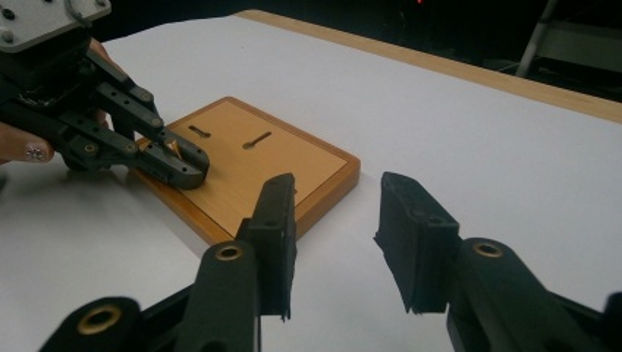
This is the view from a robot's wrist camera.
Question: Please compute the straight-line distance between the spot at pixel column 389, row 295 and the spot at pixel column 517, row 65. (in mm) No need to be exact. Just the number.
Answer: 2081

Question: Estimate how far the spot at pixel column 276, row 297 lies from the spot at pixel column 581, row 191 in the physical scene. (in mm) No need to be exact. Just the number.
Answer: 285

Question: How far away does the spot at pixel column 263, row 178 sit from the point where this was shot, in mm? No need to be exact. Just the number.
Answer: 240

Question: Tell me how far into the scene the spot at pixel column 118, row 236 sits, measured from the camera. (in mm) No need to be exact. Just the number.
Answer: 227

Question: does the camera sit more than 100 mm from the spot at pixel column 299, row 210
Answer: Yes

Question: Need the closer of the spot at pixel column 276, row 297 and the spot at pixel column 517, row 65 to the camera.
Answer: spot at pixel column 276, row 297

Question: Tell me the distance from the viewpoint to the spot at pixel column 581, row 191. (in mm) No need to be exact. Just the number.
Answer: 251

